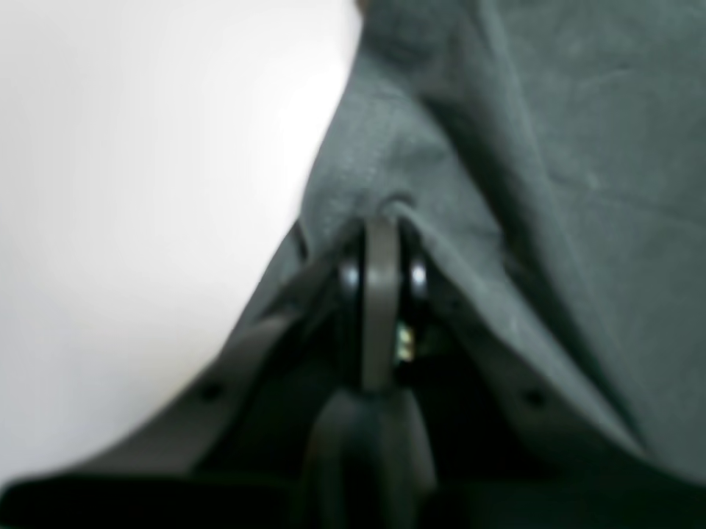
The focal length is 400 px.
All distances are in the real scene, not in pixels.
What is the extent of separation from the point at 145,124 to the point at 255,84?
0.106 ft

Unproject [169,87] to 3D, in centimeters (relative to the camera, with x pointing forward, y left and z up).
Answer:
(11.3, 5.0, 4.9)

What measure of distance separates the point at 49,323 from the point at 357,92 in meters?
0.107

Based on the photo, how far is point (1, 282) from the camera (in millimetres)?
114

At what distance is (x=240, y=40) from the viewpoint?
113 millimetres

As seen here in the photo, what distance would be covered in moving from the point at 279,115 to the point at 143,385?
0.276ft

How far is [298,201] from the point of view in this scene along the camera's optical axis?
11.2cm

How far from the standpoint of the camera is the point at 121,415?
11.4cm

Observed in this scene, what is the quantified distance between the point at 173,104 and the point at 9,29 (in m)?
0.050

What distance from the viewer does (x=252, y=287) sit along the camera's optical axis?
11.3 cm

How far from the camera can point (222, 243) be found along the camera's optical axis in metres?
0.113

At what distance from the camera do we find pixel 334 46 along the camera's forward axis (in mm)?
112

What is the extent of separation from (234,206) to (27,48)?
0.235 feet

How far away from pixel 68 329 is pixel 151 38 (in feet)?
0.275

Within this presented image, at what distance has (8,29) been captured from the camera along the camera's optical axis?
4.47 inches

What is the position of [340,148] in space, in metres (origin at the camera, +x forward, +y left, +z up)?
(0.110, 0.003, 0.032)

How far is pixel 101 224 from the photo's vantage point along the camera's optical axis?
4.46 inches

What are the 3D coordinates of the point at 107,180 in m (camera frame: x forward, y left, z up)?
(0.113, 0.067, 0.023)
